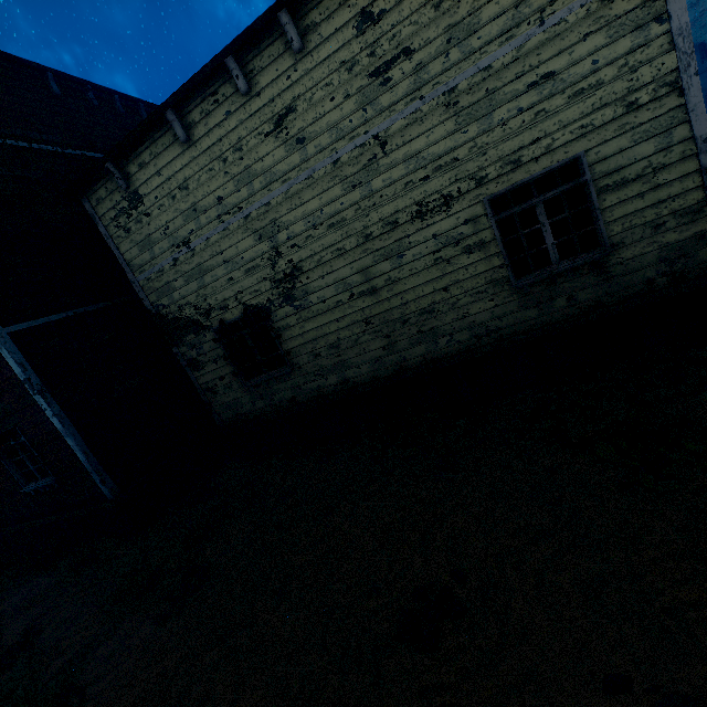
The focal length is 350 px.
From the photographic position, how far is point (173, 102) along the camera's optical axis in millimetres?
6105

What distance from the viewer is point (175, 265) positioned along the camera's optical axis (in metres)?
7.56

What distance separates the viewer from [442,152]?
5488mm

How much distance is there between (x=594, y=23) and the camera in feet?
14.9

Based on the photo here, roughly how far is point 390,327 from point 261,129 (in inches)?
163

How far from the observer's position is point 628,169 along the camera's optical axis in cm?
496

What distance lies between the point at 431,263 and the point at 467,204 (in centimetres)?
106

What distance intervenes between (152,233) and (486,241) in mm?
6641

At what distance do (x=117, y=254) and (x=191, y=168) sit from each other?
110 inches

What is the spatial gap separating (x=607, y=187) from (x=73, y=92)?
13.5 m

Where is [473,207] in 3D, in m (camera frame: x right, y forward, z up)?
(1.92, 5.65, 2.34)

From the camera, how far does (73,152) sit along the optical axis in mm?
9344

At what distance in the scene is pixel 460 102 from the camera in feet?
17.1

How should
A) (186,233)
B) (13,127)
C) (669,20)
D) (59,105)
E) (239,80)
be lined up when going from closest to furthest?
(669,20) → (239,80) → (186,233) → (13,127) → (59,105)

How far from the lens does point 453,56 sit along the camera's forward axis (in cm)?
503

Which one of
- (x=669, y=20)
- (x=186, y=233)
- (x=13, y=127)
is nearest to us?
(x=669, y=20)

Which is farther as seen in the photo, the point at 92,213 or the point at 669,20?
the point at 92,213

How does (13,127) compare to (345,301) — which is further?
(13,127)

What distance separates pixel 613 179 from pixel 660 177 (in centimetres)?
56

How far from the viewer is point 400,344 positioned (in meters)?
6.83

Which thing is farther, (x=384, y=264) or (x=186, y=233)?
(x=186, y=233)

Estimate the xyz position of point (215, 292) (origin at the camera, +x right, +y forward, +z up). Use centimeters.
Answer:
(-293, 754, 131)

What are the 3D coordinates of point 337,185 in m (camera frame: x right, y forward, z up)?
(-0.28, 6.09, 2.90)
